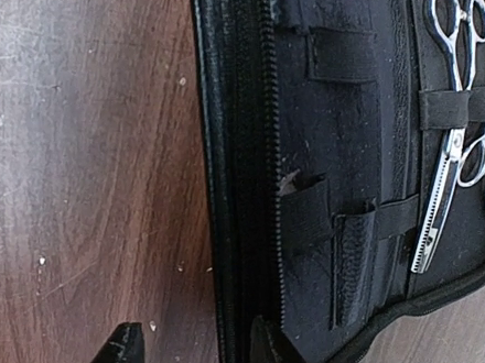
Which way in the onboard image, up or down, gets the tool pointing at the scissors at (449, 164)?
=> Up in the wrist-cam view.
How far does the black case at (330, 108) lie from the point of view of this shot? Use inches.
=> 4.7 inches or so.
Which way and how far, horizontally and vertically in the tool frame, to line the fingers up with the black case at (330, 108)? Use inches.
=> Shift 1.8 inches to the right and 1.9 inches up.
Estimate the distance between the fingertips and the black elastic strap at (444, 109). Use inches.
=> It measures 5.9 inches.
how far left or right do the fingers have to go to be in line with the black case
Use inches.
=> For the black case: 1.8 inches to the right.
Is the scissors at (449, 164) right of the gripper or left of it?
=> That's right.
